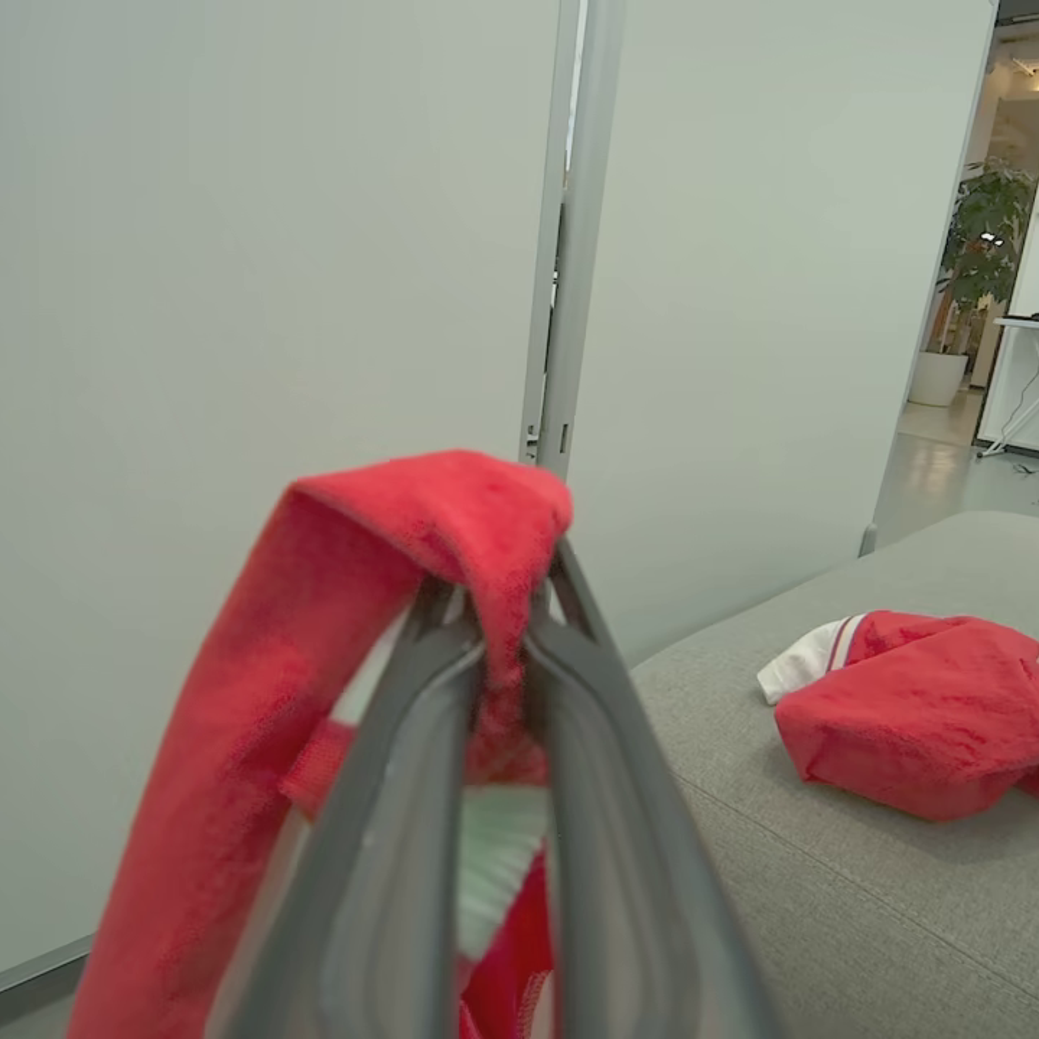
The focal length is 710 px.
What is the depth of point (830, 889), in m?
0.41
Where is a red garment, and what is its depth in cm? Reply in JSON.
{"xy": [940, 723], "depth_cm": 39.8}
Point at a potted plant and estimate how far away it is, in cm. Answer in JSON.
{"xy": [979, 269], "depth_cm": 386.1}
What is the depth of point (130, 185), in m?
0.45
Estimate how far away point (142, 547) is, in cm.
53.5
